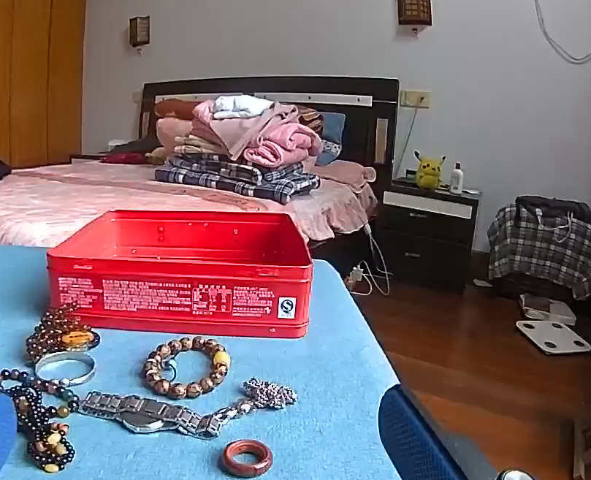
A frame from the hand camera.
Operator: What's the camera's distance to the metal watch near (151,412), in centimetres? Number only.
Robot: 26
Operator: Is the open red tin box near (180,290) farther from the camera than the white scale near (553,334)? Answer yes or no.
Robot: no
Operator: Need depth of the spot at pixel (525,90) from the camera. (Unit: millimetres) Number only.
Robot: 2131
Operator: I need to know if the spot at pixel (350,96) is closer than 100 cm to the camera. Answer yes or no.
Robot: no
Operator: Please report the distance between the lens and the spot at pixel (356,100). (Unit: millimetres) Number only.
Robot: 2529
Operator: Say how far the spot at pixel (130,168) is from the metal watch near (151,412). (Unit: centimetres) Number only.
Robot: 218
